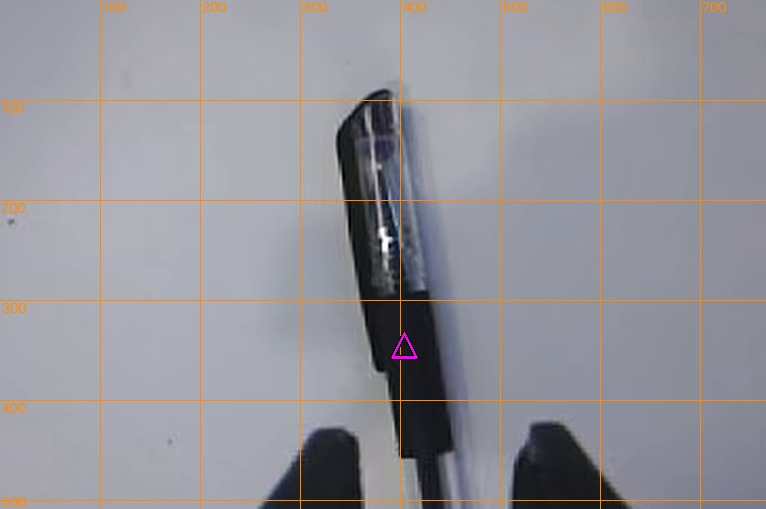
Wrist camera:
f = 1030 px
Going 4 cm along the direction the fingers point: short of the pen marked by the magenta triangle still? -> yes
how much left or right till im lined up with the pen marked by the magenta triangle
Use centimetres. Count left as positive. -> 0.3
